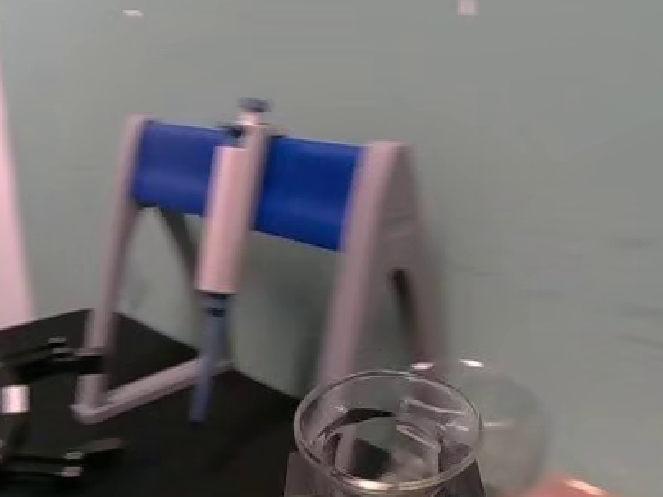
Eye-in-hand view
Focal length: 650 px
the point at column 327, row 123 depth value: 55.2 cm
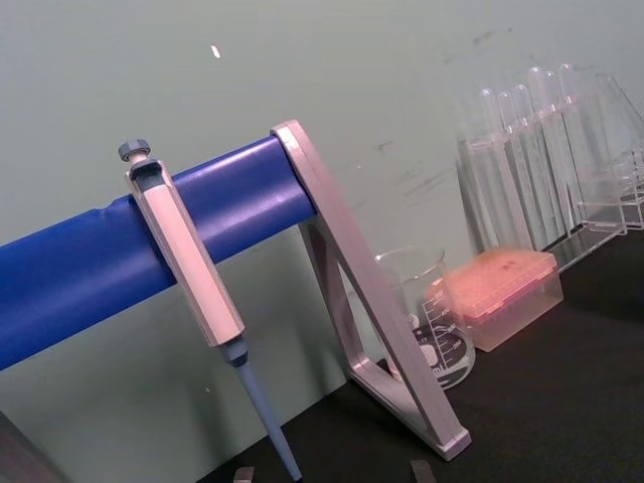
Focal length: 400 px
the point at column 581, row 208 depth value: 63.2 cm
